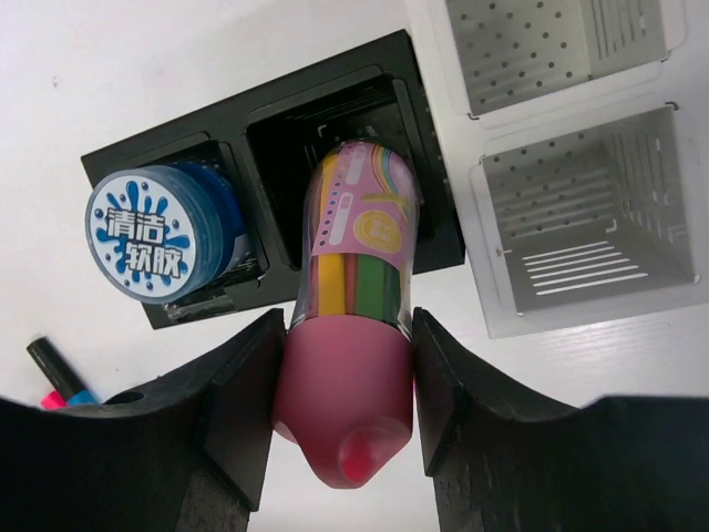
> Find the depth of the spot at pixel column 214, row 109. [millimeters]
211 mm or so.
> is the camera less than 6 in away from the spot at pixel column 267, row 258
Nope
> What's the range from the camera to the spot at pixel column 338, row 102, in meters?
0.210 m, roughly.
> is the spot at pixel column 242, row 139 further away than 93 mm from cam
Yep
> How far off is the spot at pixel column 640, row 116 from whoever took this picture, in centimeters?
Approximately 19.8 cm.
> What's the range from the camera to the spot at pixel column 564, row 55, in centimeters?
I'd estimate 25.7 cm.
